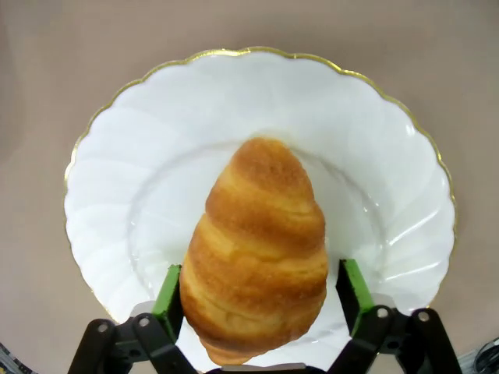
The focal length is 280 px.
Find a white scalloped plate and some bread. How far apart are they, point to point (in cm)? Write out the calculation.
White scalloped plate: pixel (235, 109), depth ≈ 10.8 cm
Bread: pixel (257, 249), depth ≈ 10.3 cm
Offset in the image plane ≈ 5.4 cm
Depth offset = 10.8 − 10.3 = 0.5 cm
Distance = √(offset in the image plane² + depth offset²) = √(5.4² + 0.5²) = 5.4 cm
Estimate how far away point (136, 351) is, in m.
0.10
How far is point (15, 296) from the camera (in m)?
0.22
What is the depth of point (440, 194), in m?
0.11
